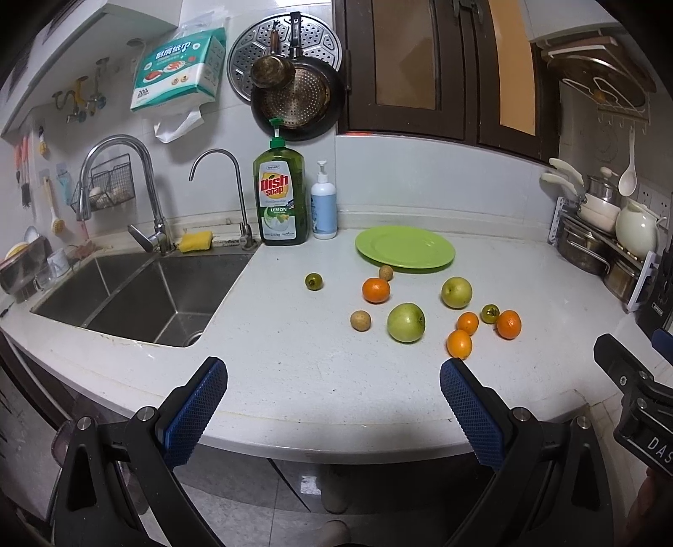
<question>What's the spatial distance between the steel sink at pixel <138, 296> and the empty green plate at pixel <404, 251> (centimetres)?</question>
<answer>68.7</answer>
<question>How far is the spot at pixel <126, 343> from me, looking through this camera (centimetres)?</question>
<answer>30.9</answer>
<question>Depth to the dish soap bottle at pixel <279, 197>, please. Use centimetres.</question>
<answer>52.9</answer>
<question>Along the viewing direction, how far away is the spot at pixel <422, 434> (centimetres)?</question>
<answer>21.1</answer>
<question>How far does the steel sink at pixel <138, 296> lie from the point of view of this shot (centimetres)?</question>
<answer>55.1</answer>
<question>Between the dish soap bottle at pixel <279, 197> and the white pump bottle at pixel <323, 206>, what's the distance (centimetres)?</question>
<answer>10.4</answer>
